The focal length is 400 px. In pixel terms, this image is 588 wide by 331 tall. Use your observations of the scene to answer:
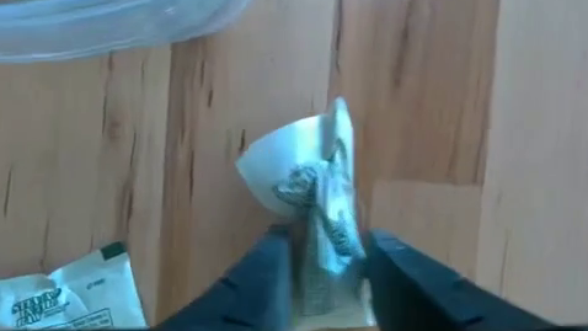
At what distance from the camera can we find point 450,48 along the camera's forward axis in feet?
0.34

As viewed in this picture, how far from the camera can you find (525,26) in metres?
0.10

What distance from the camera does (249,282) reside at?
7.3 cm

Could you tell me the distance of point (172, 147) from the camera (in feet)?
0.35

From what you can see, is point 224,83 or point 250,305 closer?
point 250,305

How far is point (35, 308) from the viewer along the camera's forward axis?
10.5cm

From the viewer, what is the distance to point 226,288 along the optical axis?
0.07 meters

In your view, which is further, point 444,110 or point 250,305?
point 444,110

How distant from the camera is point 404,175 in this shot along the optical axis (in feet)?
0.35

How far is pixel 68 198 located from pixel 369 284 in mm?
83

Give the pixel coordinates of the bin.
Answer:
(79, 15)

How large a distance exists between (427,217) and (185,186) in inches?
2.58

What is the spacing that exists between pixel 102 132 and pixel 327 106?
0.199 ft

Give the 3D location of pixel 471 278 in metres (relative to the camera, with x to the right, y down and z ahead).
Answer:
(0.048, 0.031, 0.107)

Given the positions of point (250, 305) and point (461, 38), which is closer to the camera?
point (250, 305)

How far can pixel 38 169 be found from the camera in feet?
0.35

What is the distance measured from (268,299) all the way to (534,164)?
3.19 inches

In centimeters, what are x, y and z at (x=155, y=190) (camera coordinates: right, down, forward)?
(-3.7, 0.7, 10.7)
